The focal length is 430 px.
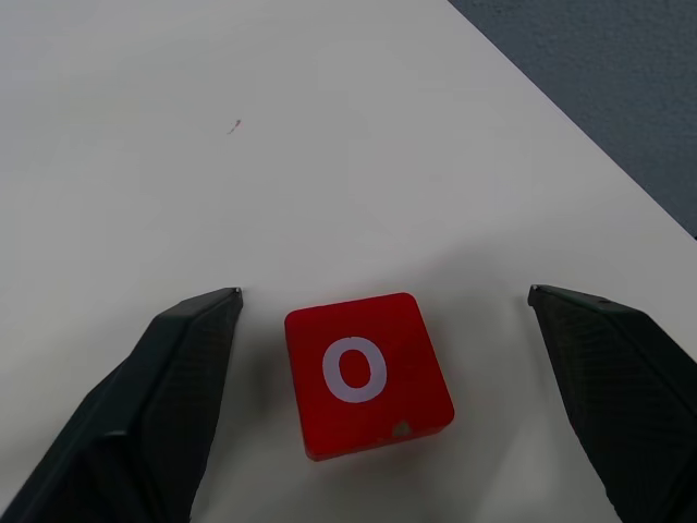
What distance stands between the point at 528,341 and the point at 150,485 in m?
0.09

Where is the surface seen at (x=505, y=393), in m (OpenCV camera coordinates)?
(0.039, 0.032, 0.101)

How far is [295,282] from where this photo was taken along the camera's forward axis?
0.368 feet

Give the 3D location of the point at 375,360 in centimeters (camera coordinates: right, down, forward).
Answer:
(0.7, 2.1, 9.2)

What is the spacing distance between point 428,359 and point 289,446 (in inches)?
1.41

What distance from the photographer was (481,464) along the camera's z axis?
93 mm

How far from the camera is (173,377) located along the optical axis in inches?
2.57

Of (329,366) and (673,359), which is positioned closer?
(673,359)

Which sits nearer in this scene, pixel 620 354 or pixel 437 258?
pixel 620 354

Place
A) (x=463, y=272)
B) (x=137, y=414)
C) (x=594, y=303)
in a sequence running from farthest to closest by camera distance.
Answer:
(x=463, y=272), (x=594, y=303), (x=137, y=414)

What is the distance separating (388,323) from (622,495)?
0.167ft

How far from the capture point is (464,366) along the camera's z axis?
0.343ft

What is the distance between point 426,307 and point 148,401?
71 millimetres

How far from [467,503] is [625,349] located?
0.153 feet

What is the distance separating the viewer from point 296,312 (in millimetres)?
95

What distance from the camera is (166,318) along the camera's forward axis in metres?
0.07

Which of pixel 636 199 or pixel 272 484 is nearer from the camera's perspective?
pixel 272 484

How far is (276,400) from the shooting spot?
98 mm

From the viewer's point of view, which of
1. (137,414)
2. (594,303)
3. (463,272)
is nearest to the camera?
(137,414)

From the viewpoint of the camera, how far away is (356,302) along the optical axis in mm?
98

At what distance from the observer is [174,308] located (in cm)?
8.0

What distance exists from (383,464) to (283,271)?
0.05 meters

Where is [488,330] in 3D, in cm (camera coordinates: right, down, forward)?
(3.7, 1.8, 10.9)
